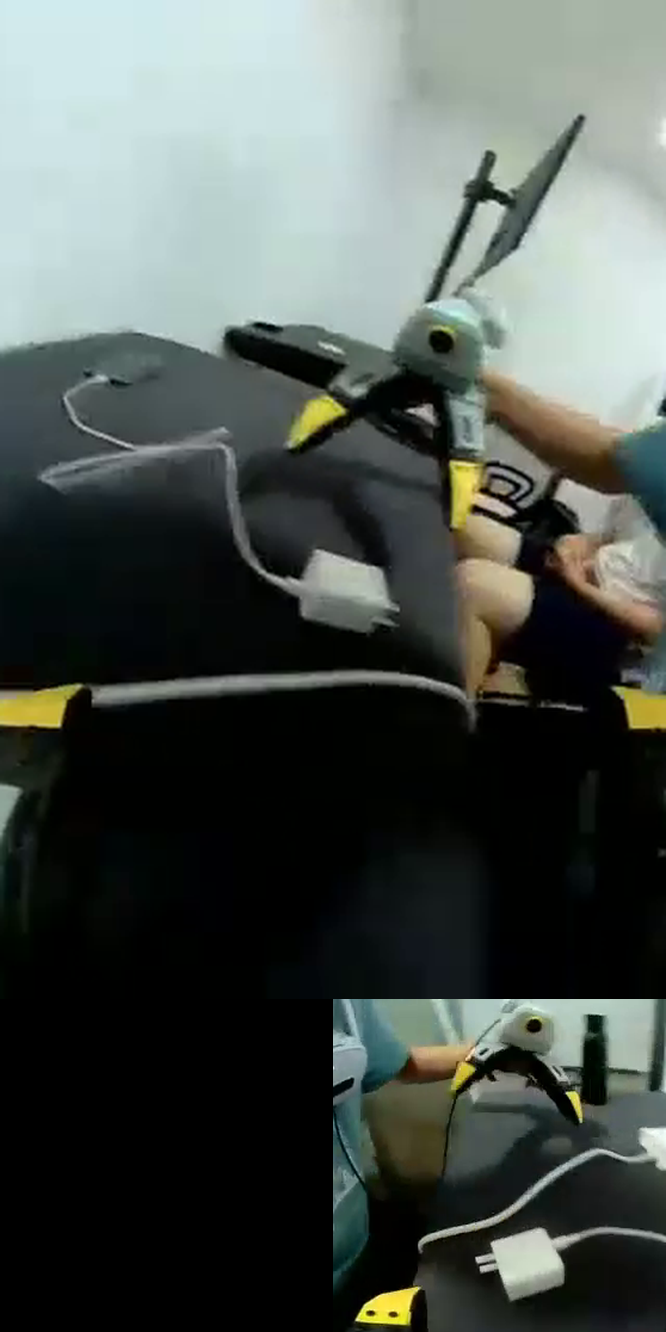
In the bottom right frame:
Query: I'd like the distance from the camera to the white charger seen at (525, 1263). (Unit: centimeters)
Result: It's about 17.2 cm away.
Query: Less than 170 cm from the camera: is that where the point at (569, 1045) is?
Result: yes
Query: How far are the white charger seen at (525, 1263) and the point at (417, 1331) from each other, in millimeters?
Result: ~106 mm
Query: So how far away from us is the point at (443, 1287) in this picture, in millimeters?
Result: That's 188 mm.
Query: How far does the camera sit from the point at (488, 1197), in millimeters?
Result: Around 285 mm.
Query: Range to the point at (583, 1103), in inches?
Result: 22.0 in from the camera.
